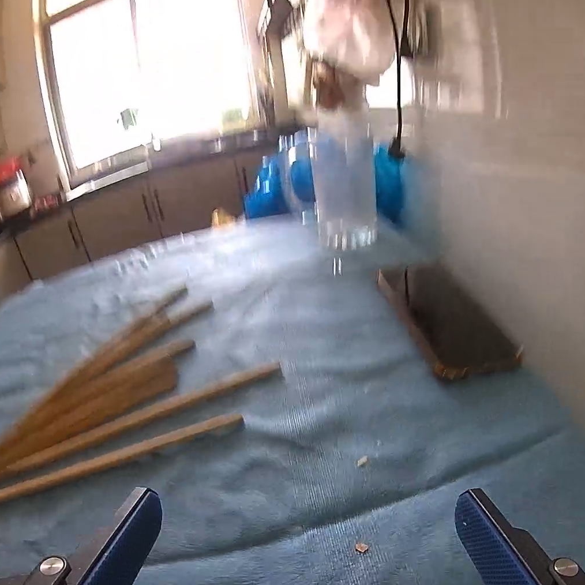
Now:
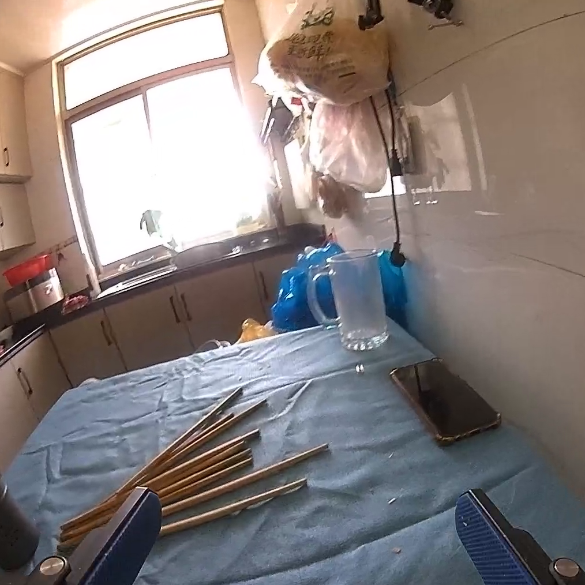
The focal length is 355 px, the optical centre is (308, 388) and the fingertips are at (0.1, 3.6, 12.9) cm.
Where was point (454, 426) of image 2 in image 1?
[459, 357]
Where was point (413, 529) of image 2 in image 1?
[391, 512]
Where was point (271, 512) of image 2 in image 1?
[187, 461]
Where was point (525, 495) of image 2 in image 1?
[552, 475]
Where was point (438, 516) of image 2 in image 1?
[428, 496]
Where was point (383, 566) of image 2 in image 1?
[338, 575]
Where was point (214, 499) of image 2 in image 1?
[120, 437]
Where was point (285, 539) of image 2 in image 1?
[200, 506]
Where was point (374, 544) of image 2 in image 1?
[329, 532]
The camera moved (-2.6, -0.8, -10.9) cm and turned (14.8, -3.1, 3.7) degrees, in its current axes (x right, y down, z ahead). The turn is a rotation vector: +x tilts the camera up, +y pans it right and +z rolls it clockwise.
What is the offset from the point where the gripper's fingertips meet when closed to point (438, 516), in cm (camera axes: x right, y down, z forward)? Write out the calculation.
Same point in image 1: (428, 496)
Lens distortion: too large to triangulate
Depth ≈ 26.3 cm
Right of the camera ≈ 10.6 cm
Down from the camera ≈ 10.5 cm
Offset = (right, down, depth) - fingertips = (10.6, 10.5, 26.3) - (0.1, 3.6, 12.9) = (10.5, 6.9, 13.4) cm
Would the fingertips close on that exact spot? no
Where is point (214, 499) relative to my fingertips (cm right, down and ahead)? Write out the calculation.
Same point in image 1: (120, 437)
Lens distortion: too large to triangulate
Depth ≈ 32.5 cm
Right of the camera ≈ -9.1 cm
Down from the camera ≈ 10.8 cm
Offset = (right, down, depth) - fingertips = (-9.1, 10.8, 32.5) - (0.1, 3.6, 12.9) = (-9.2, 7.2, 19.6) cm
Would the fingertips close on that exact spot? no
